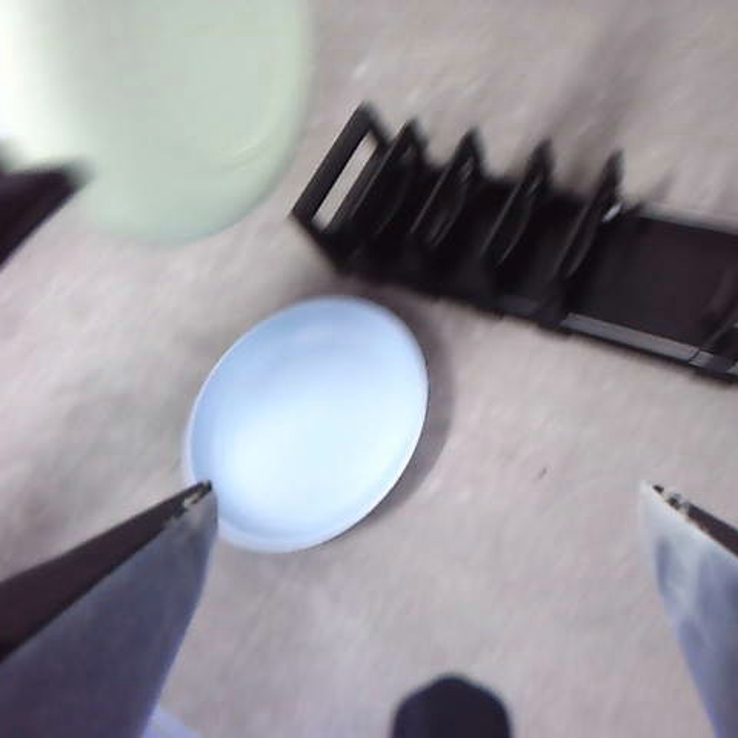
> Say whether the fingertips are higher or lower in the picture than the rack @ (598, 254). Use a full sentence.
In the picture, the fingertips appear lower than the rack @ (598, 254).
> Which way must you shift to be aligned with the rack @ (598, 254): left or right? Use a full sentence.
Relative to my fingers, the rack @ (598, 254) is on my right.
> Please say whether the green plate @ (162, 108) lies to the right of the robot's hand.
no
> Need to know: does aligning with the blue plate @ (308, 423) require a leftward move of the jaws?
yes
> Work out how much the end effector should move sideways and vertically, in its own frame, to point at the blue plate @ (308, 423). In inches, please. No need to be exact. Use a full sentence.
The alignment correction needed for the blue plate @ (308, 423) in the gripper's own frame is 4 in to the left and 6 in down.
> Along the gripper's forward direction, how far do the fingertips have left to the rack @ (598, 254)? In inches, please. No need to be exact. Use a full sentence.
Depth-wise, along the approach, the rack @ (598, 254) lies in front of the fingers by 15 in.
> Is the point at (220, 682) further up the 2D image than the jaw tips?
No.
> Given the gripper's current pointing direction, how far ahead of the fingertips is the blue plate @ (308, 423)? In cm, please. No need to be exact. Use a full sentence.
Depth-wise, along the approach, the blue plate @ (308, 423) lies in front of the fingers by 37 cm.
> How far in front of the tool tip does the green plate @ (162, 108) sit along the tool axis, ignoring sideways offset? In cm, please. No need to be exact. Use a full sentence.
The forward offset of the green plate @ (162, 108) from the gripper's fingertips along the gripper's axis is 23 cm.
